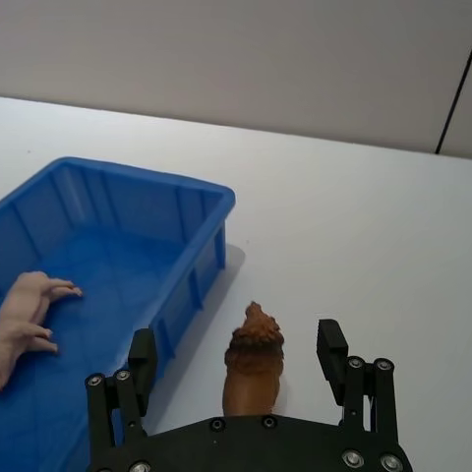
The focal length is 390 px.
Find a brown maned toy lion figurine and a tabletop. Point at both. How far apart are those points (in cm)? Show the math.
Brown maned toy lion figurine: at (254, 358), depth ≈ 21.5 cm
Tabletop: at (384, 246), depth ≈ 35.6 cm
Difference in the image plane ≈ 14.4 cm
Depth difference = 35.6 - 21.5 = 14.1 cm
Straight-line distance = √(difference in the image plane² + depth difference²) = √(14.4² + 14.1²) = 20.2 cm
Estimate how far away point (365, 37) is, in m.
0.417
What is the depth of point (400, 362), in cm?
27.1
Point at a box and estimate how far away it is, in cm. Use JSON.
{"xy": [198, 188], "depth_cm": 31.3}
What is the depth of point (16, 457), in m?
0.229
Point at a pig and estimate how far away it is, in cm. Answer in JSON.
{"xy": [16, 319], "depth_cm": 27.3}
